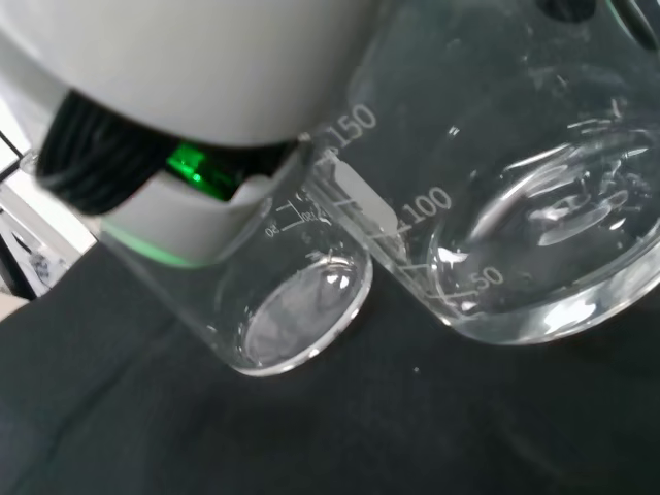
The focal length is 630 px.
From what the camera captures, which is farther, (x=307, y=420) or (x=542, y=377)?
(x=307, y=420)

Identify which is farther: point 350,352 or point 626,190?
point 350,352

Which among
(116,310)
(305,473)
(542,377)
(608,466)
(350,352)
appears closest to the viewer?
(608,466)

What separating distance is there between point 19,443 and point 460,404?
224 millimetres

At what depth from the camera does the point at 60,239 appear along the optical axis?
2420 millimetres

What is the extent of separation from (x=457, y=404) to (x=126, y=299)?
0.797ft

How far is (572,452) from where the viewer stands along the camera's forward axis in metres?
0.124

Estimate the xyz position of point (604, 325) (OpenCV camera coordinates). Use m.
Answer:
(0.061, 0.017, 0.142)

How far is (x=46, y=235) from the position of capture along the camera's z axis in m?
2.406

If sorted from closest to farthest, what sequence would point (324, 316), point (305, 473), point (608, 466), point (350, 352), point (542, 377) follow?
point (608, 466), point (542, 377), point (305, 473), point (350, 352), point (324, 316)

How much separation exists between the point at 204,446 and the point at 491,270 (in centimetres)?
10.8

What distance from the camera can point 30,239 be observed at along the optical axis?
249.8cm

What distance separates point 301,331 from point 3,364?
0.861ft

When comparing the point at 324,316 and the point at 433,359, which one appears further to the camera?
the point at 324,316

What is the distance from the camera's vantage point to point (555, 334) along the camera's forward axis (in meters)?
0.147

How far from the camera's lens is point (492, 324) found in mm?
155

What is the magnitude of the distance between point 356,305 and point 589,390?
8.6 cm

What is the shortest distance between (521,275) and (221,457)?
0.104m

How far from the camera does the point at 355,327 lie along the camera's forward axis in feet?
0.651

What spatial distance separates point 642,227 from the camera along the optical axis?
143mm

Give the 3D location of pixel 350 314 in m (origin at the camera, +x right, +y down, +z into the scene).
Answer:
(0.006, 0.021, 0.203)

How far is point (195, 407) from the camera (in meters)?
0.219

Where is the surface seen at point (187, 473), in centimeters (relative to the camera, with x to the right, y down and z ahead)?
(-4.4, 6.9, 19.3)
